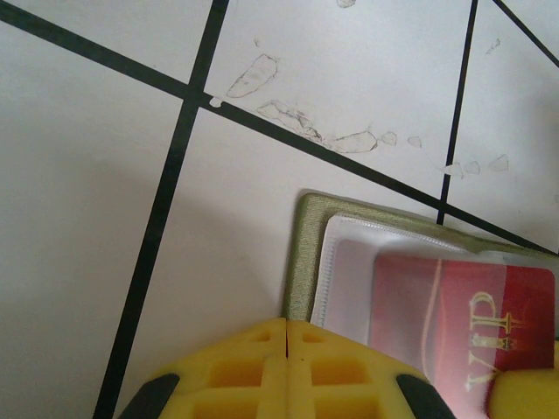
> Quick one: depth of the card holder @ (303, 254)? I need it in inches. Tell me briefly.
Maybe 3.8in.
> Has point (199, 122) got more than 2.1in of space between it and the camera? True or false?
True.
> What's the z-distance of point (283, 312) from the camera? I need it in inches. Tell me briefly.
3.8in, roughly.
> Check if point (462, 294) is closer to camera than point (64, 240). True or false?
False.
